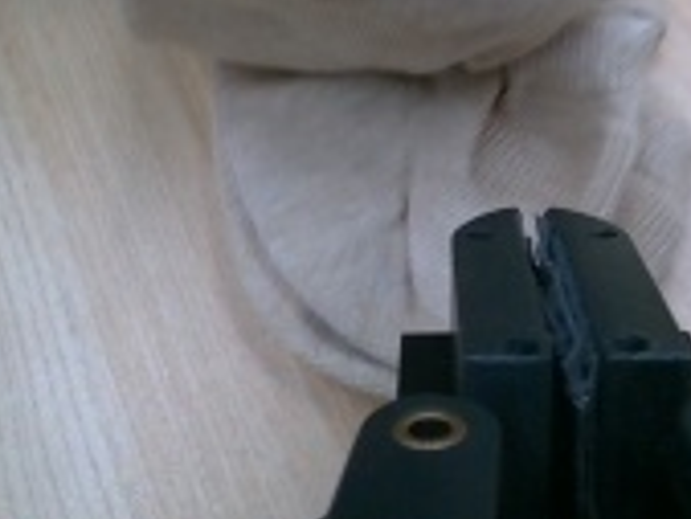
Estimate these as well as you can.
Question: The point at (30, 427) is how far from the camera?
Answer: 0.147 m

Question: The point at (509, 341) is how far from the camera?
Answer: 0.071 m

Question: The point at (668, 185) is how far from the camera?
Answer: 0.145 m

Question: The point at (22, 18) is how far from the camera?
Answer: 0.185 m

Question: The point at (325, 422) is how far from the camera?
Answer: 0.138 m

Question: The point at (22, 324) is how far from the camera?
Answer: 0.155 m

